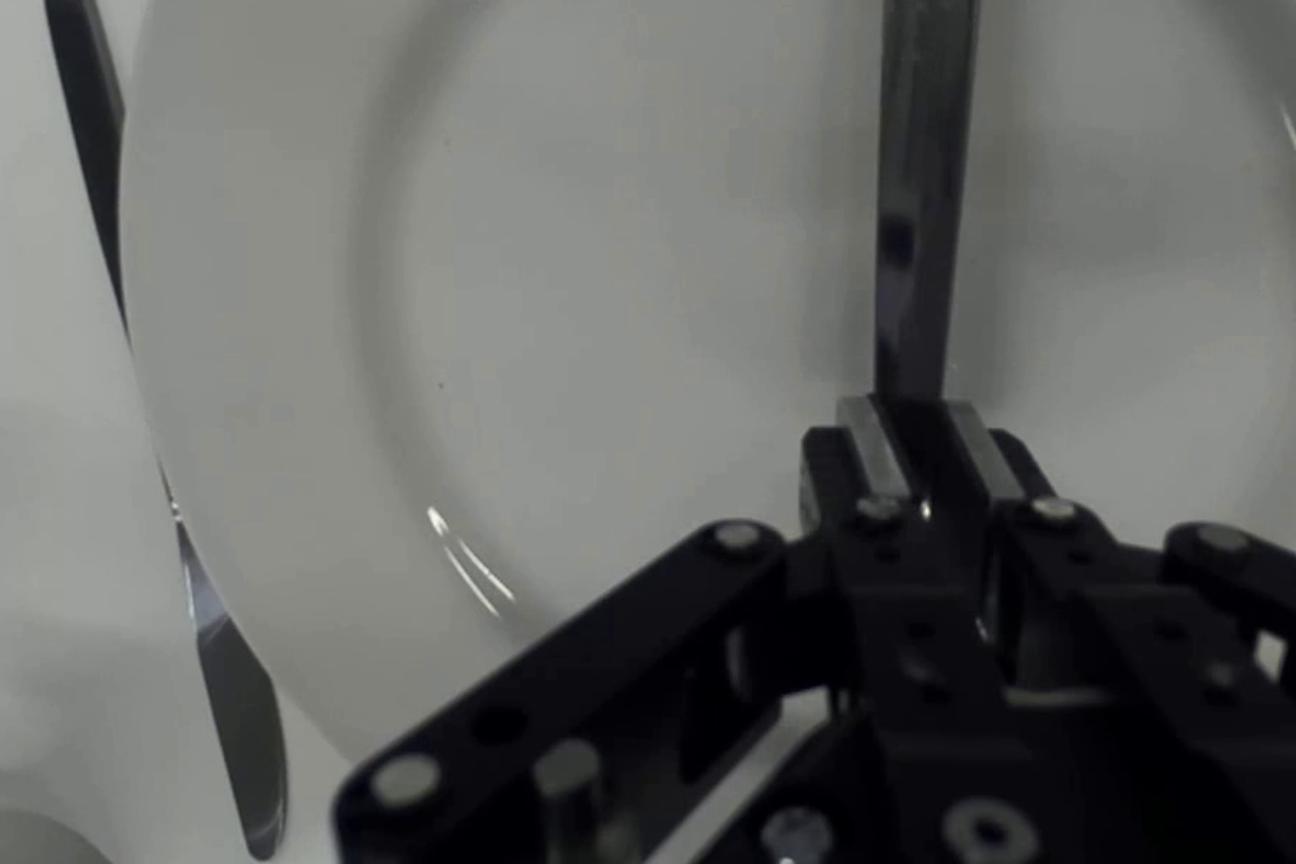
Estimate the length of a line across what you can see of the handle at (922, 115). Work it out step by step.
Real size ≈ 1.4 cm
Edge pixels: (880, 114), (969, 117)
Apparent size = √((969 − 880)² + (117 − 114)²) = 89 px
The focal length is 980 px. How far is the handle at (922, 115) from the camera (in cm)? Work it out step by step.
Depth = focal length × real size ÷ apparent size = 980 × 1.4 ÷ 89 = 15.4 cm
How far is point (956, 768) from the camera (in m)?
0.075
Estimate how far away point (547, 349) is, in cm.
19.4
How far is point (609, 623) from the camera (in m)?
0.103
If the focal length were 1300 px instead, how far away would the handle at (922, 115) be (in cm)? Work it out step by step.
Depth = focal length × real size ÷ apparent size = 1300 × 1.4 ÷ 89 = 20.4 cm
